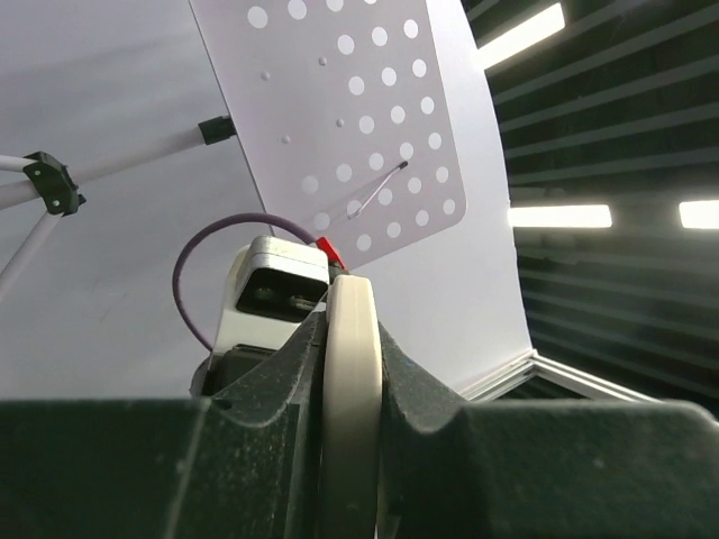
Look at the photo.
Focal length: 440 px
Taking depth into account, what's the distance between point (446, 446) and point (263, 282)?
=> 7.4 in
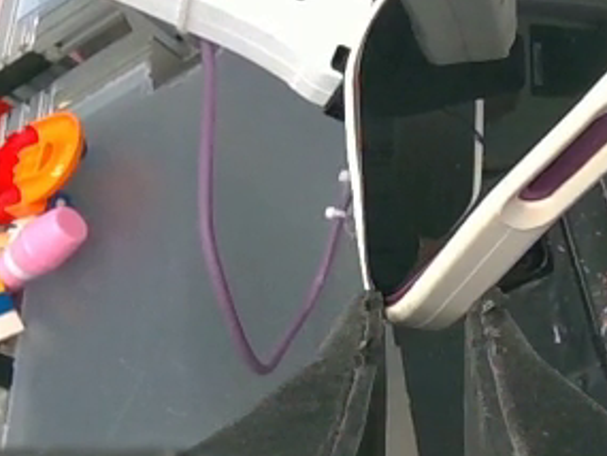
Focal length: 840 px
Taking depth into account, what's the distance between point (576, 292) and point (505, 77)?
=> 15.1 in
